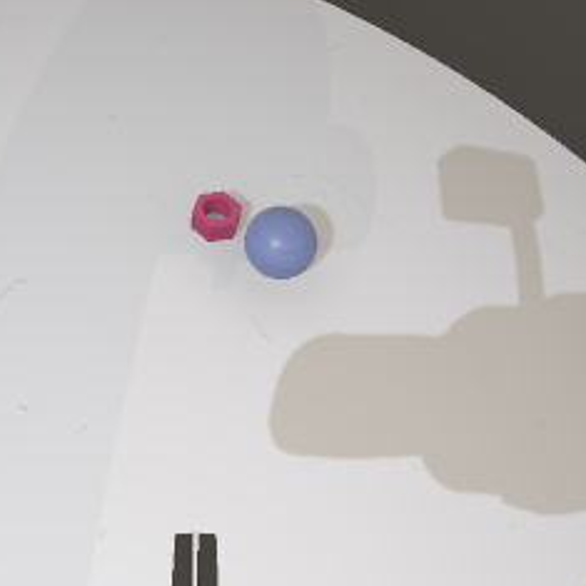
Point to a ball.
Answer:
[280,243]

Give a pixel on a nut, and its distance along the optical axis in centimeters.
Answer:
(215, 208), 33.1 centimeters

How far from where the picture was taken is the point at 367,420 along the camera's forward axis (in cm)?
28.3

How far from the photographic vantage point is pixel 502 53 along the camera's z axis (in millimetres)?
644

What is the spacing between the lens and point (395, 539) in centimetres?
25.2

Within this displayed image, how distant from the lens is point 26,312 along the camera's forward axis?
0.901ft

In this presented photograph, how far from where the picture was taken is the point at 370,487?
0.264 m

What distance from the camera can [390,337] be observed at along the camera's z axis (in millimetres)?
313

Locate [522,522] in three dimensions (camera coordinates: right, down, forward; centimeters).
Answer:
(12.8, 11.5, 27.2)

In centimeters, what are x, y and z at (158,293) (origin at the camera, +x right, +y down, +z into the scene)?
(-7.1, -0.1, 29.7)

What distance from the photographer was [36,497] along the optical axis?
22.6 cm

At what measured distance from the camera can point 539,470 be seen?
29.1 cm
